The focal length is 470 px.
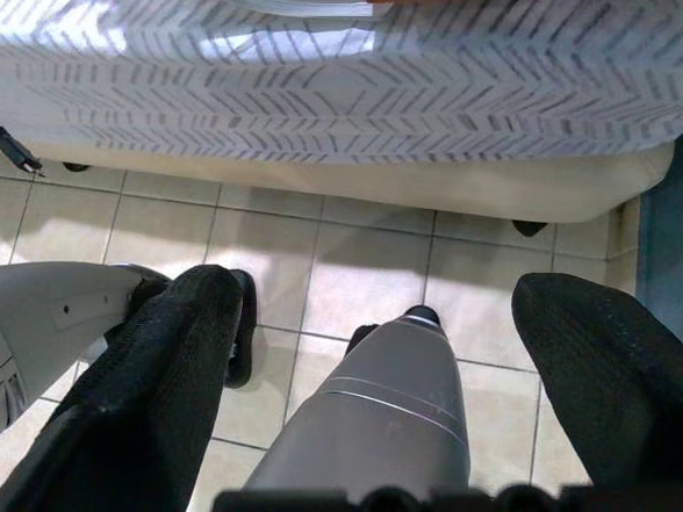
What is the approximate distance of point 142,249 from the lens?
0.769 m

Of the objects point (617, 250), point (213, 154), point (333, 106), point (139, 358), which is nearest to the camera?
point (139, 358)

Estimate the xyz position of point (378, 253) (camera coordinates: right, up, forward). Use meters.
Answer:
(0.054, 0.003, 0.705)

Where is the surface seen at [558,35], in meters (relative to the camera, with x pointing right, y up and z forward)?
(0.135, 0.137, 0.292)

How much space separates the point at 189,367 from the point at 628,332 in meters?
0.065

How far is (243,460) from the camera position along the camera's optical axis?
0.694 m

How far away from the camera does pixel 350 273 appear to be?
2.324ft

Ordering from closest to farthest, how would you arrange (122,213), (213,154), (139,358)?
(139,358) → (213,154) → (122,213)

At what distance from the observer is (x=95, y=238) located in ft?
2.579

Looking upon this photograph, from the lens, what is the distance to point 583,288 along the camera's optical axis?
0.084 m

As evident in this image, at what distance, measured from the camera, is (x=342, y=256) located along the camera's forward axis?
2.344 feet

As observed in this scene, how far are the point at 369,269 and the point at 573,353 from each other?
62.6 cm

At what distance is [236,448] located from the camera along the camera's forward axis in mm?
698

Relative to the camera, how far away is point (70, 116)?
49.4cm

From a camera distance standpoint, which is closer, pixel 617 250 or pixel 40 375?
pixel 40 375

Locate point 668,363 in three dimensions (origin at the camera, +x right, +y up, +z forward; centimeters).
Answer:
(4.3, -1.4, 6.2)

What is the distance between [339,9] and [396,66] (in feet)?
0.176

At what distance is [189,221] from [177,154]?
0.749 feet

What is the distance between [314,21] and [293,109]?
97 mm

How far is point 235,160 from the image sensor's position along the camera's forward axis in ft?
1.816

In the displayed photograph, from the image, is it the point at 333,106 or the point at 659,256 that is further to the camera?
the point at 659,256

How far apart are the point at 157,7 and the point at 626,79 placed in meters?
0.328

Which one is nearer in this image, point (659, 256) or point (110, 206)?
point (659, 256)
